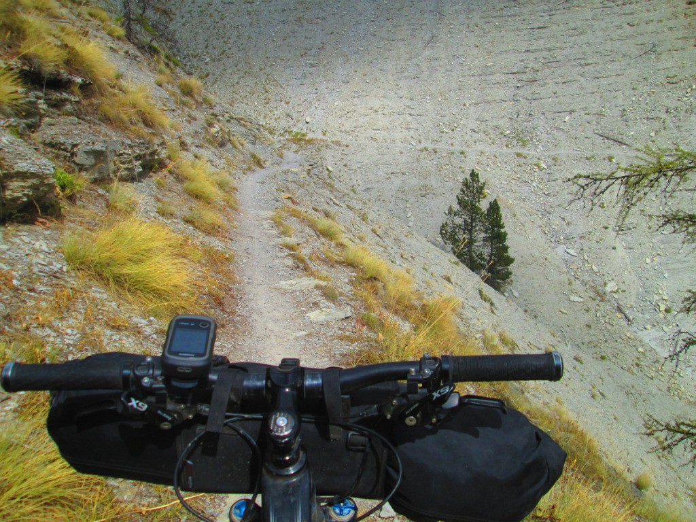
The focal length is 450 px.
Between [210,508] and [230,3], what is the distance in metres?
55.4

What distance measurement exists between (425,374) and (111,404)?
1.04 metres

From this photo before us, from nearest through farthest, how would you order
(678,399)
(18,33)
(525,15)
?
(18,33)
(678,399)
(525,15)

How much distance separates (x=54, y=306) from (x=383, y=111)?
3832 cm

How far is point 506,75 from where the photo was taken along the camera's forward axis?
3966cm

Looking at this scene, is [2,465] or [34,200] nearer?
[2,465]

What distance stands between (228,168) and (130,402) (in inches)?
553

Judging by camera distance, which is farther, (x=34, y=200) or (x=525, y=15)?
(x=525, y=15)

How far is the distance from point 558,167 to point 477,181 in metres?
9.14

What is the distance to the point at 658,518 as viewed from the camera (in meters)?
6.12

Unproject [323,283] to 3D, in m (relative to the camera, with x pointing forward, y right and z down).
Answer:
(7.77, -0.43, 0.39)

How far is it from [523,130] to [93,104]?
3458 cm

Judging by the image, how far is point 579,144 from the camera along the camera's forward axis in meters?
35.0

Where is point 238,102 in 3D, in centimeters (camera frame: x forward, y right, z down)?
(4156, -1009, -1453)

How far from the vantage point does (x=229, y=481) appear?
5.03 ft

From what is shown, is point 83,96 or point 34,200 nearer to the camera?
point 34,200

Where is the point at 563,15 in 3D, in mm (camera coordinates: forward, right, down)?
(41000, 19509, -22283)

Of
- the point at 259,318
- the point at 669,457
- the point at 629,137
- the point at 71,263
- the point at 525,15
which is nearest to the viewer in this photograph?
the point at 71,263

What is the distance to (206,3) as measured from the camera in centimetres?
4853

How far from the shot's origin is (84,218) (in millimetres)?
6043

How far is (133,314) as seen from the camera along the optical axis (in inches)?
189

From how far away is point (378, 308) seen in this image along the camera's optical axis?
7730 millimetres

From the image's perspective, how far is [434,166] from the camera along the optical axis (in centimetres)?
3434
